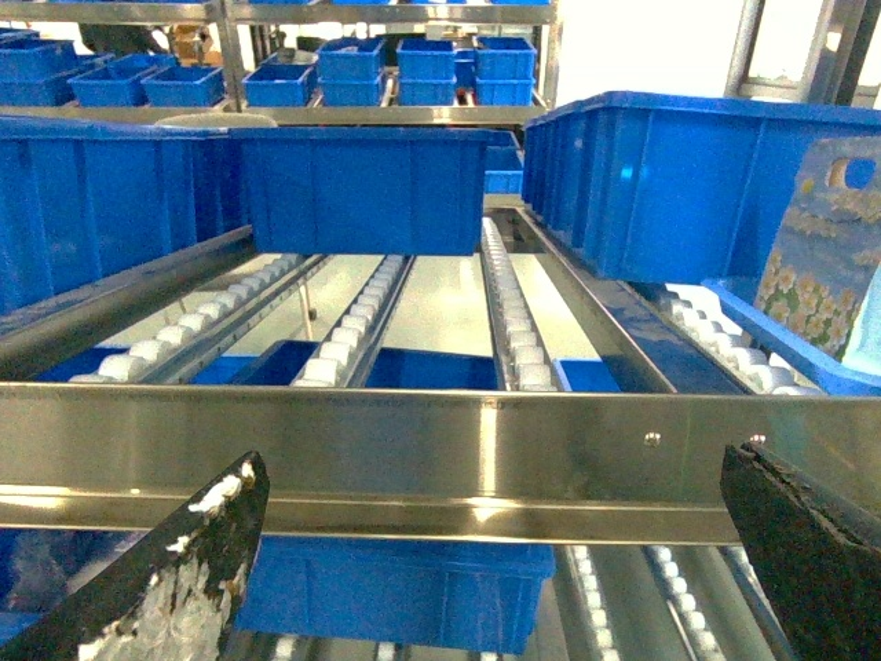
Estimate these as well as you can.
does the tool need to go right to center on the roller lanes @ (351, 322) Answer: nope
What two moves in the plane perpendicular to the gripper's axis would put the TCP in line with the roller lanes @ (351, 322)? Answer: left: 10.1 centimetres and down: 17.1 centimetres
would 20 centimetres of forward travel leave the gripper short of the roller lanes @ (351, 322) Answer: yep
